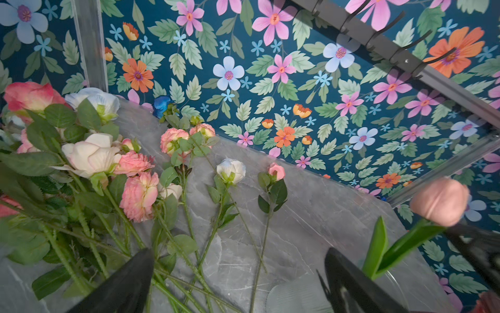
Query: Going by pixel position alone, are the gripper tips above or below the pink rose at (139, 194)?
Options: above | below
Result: below
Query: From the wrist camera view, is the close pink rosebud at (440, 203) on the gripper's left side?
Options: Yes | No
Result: No
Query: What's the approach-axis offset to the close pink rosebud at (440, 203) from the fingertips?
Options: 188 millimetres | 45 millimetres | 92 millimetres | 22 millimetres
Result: 45 millimetres
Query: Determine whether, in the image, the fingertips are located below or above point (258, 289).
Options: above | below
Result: above
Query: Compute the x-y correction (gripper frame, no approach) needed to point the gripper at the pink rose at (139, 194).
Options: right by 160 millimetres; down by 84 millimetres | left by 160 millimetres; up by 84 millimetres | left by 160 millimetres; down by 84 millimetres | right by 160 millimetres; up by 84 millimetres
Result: left by 160 millimetres; down by 84 millimetres
